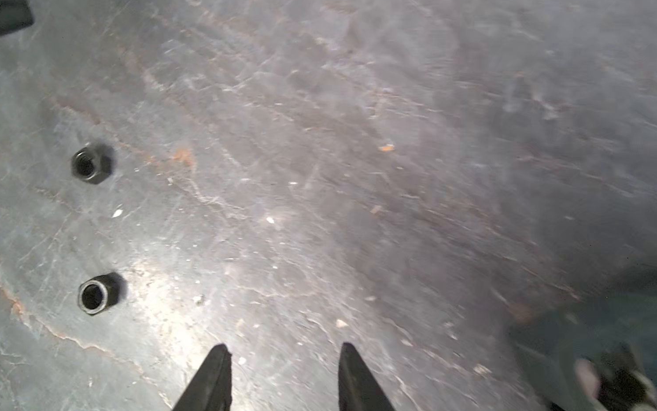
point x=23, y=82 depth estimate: 7 inches
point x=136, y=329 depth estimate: 7 inches
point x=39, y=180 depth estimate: 7 inches
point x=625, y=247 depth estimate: 9 inches
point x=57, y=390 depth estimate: 7 inches
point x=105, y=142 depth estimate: 7 inches
